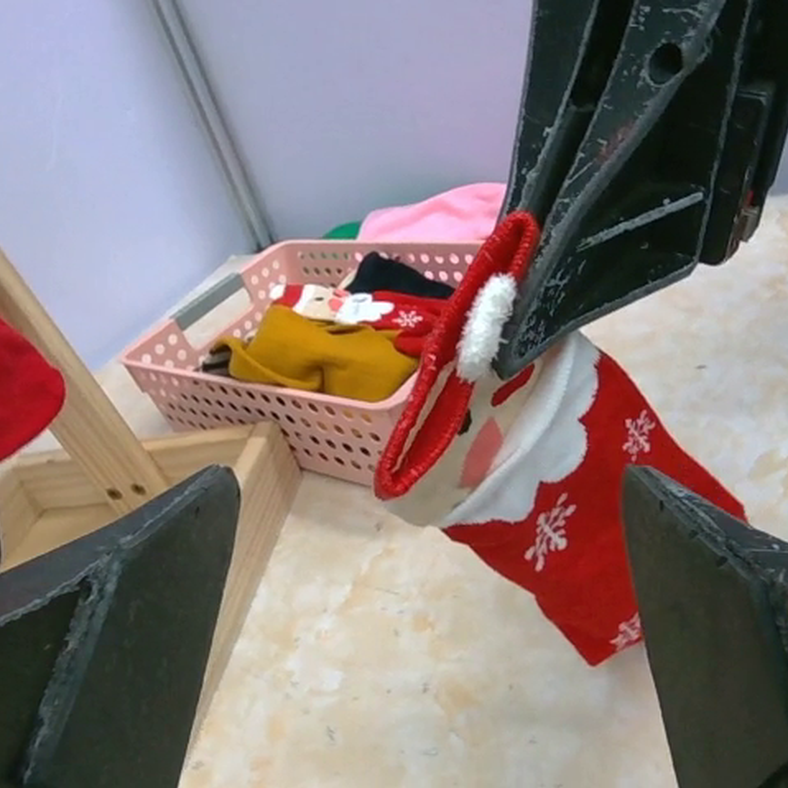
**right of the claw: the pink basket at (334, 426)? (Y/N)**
N

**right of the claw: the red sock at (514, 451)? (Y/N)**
Y

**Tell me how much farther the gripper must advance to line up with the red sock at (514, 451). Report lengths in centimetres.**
3.3 centimetres more.

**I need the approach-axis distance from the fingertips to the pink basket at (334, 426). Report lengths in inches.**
7.7 inches in the pointing direction.

